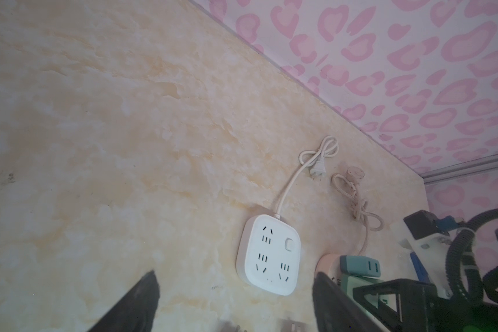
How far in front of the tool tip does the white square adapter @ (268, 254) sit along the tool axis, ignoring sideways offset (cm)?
approx. 14.6cm
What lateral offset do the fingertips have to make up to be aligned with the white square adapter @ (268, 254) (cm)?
right: 5.5cm
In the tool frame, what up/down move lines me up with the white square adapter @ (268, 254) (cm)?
down: 14.4cm
